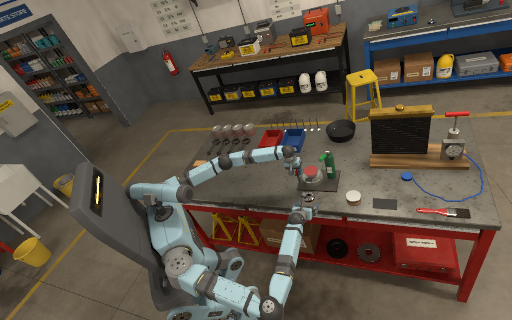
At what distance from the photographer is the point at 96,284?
2827 millimetres

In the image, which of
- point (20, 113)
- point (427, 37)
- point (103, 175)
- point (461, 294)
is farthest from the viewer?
point (20, 113)

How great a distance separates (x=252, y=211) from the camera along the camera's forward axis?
1887 millimetres

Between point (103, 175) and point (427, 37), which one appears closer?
point (103, 175)

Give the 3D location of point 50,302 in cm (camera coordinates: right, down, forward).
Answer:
(-210.3, 145.8, 283.3)

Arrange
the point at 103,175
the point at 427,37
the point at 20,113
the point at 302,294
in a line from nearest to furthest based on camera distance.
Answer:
1. the point at 103,175
2. the point at 302,294
3. the point at 427,37
4. the point at 20,113

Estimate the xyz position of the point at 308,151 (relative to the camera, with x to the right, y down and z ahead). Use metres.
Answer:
(0.382, -0.062, 2.013)

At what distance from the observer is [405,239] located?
1.896m

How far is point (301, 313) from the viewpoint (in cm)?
204.7

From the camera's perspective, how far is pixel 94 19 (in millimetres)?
4916

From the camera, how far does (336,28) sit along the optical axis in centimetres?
367.3

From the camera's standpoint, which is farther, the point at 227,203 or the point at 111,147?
the point at 111,147

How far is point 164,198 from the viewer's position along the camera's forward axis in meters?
1.260

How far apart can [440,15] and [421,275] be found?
2792 mm

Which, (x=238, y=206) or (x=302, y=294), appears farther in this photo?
(x=302, y=294)

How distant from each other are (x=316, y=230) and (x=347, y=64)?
9.432ft

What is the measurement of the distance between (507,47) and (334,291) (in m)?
3.614

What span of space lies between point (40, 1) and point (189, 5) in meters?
2.209

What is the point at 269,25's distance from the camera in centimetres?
386.0

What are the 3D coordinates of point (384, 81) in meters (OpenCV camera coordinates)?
(1.629, -0.995, 3.512)

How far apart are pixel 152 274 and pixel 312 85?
3.379 meters

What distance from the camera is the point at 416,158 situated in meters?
1.631

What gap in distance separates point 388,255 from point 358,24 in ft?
10.110
